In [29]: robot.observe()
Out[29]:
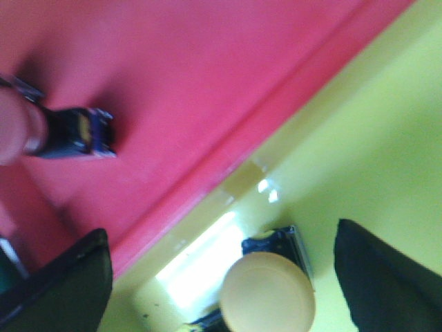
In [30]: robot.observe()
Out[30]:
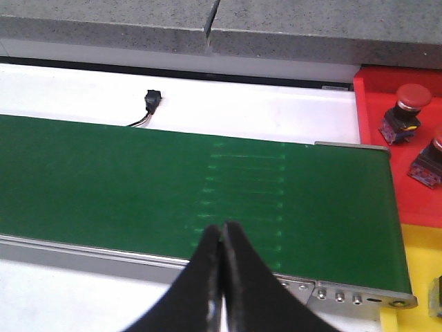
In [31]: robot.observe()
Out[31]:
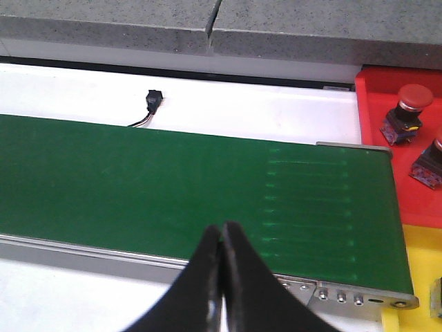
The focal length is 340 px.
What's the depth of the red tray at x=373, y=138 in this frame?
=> Approx. 0.457 meters
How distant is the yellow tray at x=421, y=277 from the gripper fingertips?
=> Approx. 0.317 meters
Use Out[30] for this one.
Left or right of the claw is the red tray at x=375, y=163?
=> Right
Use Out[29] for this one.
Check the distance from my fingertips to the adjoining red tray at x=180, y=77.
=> Approx. 0.142 meters
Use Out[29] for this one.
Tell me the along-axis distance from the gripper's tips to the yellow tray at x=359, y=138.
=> Approx. 0.090 meters
